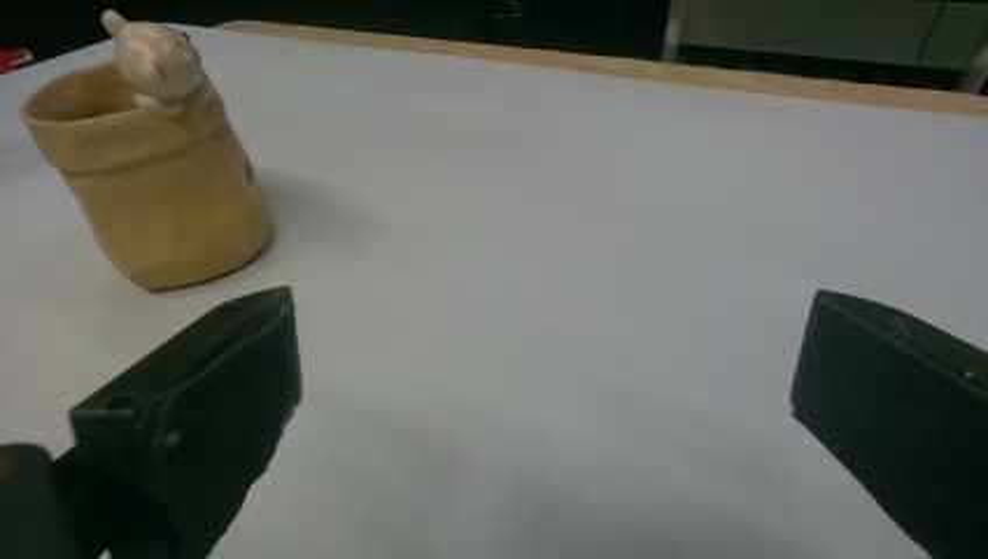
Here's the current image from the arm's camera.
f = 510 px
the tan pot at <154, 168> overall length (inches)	4.2
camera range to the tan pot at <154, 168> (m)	0.193
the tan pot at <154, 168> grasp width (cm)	6.4
